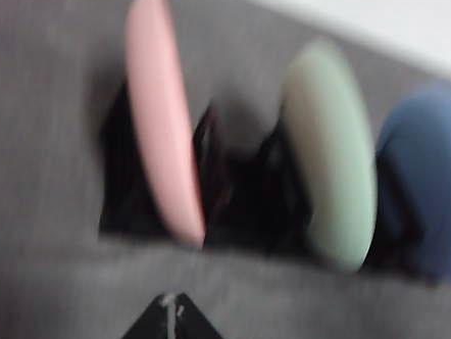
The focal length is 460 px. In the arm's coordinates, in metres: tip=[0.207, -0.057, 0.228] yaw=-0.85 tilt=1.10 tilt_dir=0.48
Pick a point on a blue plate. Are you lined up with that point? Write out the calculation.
Blue plate: pixel (440, 193)
Going straight down, the gripper lands: below the picture
Gap right in the picture ≈ 0.299 m
Gap up in the picture ≈ 0.209 m
Picture right, in the arm's axes = (cos(yaw), sin(yaw)) = (cos(-0.85), sin(-0.85)) = (0.660, -0.751)
Picture up, in the arm's axes = (-sin(yaw), cos(yaw)) = (0.751, 0.660)
Move = gap right * picture right + gap up * picture up = 0.299 * (0.660, -0.751) + 0.209 * (0.751, 0.660) = (0.354, -0.087) m
Target = tip + move = (0.207, -0.057) + (0.354, -0.087) = (0.561, -0.144) m
Distance to move = sqrt(0.354^2 + (-0.087)^2) = 0.365 m
Lined up (within 0.02 m)? 0.365 >= 0.02, so no
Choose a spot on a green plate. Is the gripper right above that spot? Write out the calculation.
Green plate: pixel (333, 152)
Going straight down, the gripper lands: below the picture
Gap right in the picture ≈ 0.151 m
Gap up in the picture ≈ 0.176 m
Picture right, in the arm's axes = (cos(yaw), sin(yaw)) = (cos(-0.85), sin(-0.85)) = (0.660, -0.751)
Picture up, in the arm's axes = (-sin(yaw), cos(yaw)) = (0.751, 0.660)
Move = gap right * picture right + gap up * picture up = 0.151 * (0.660, -0.751) + 0.176 * (0.751, 0.660) = (0.232, 0.003) m
Target = tip + move = (0.207, -0.057) + (0.232, 0.003) = (0.439, -0.054) m
Distance to move = sqrt(0.232^2 + 0.003^2) = 0.232 m
Lined up (within 0.02 m)? 0.232 >= 0.02, so no
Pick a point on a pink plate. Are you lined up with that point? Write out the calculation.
Pink plate: pixel (162, 162)
Going straight down, the gripper lands: below the picture
Gap right in the picture ≈ 0.033 m
Gap up in the picture ≈ 0.143 m
Picture right, in the arm's axes = (cos(yaw), sin(yaw)) = (cos(-0.85), sin(-0.85)) = (0.660, -0.751)
Picture up, in the arm's axes = (-sin(yaw), cos(yaw)) = (0.751, 0.660)
Move = gap right * picture right + gap up * picture up = 0.033 * (0.660, -0.751) + 0.143 * (0.751, 0.660) = (0.129, 0.070) m
Target = tip + move = (0.207, -0.057) + (0.129, 0.070) = (0.336, 0.013) m
Distance to move = sqrt(0.129^2 + 0.070^2) = 0.147 m
Lined up (within 0.02 m)? 0.147 >= 0.02, so no
